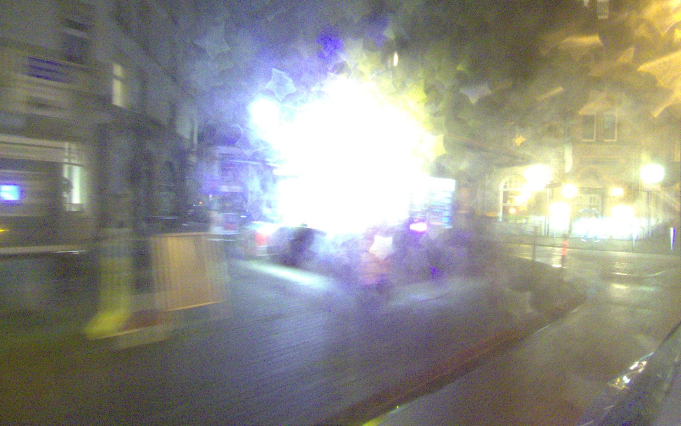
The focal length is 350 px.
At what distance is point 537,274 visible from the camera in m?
7.65

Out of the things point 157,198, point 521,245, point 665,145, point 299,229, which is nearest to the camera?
point 299,229

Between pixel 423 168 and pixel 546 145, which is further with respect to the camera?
pixel 546 145

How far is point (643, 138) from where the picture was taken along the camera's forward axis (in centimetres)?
2018

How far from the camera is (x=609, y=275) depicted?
338 inches

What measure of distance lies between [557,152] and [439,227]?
16870mm

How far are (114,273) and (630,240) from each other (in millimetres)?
23368

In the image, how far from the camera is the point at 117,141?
1528 centimetres

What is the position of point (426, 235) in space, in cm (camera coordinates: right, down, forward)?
(200, 56, 773)

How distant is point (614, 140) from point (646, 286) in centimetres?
1595

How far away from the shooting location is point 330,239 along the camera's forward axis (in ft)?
26.1

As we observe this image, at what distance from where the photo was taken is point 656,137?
22251 mm

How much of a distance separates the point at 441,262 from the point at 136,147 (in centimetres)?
1520

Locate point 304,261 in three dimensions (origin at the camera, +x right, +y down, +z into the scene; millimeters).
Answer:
(-771, 1238, 8628)

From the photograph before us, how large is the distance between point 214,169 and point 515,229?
59.9 feet

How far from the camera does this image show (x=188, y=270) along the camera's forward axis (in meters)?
7.51

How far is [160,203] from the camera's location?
65.9 ft

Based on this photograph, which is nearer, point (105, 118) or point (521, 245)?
point (105, 118)

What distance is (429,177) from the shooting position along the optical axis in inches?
309

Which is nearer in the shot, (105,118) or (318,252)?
(318,252)

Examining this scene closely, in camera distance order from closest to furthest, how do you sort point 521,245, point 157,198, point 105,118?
point 105,118
point 521,245
point 157,198

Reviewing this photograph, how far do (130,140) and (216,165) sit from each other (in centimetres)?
530

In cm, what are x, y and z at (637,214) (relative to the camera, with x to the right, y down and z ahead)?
(1741, 33, 2035)
